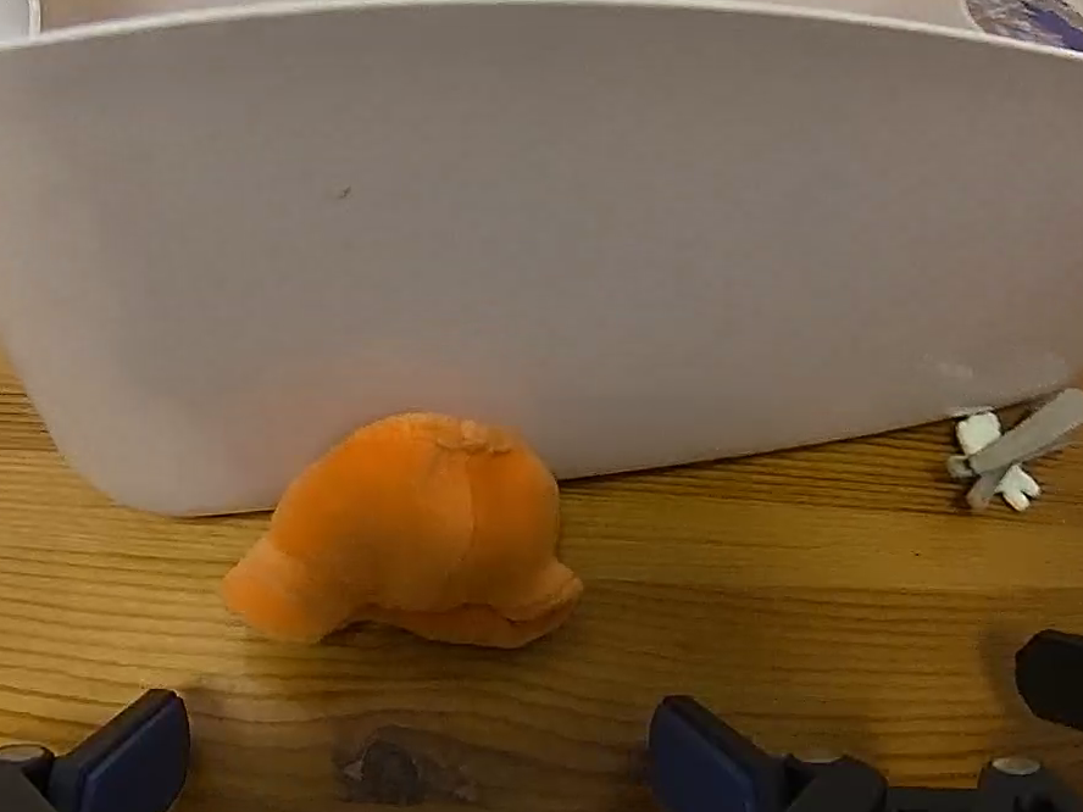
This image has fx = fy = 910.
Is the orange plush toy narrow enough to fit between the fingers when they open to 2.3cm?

No

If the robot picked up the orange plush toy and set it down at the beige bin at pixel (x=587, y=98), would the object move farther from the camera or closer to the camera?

closer

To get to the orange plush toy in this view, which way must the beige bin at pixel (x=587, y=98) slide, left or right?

left

